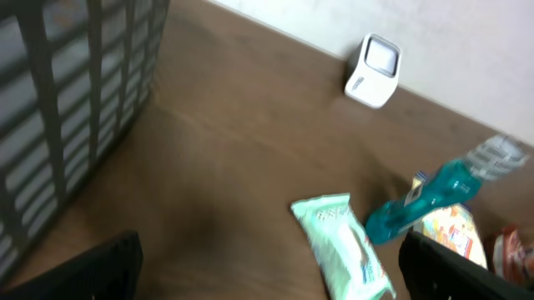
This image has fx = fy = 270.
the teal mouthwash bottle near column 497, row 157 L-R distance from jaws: Right: 19.9cm.
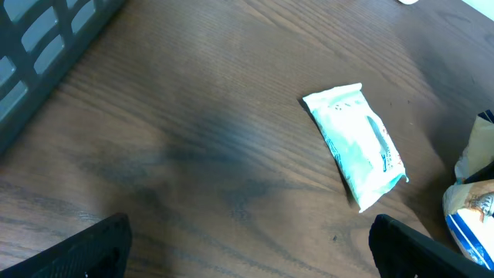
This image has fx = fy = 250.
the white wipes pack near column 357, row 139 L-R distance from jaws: Right: 10.7cm.
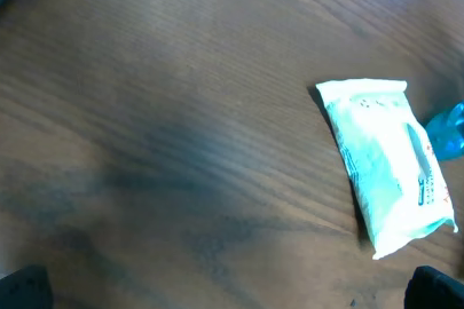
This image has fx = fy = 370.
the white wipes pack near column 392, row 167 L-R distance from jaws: Right: 10.5cm.
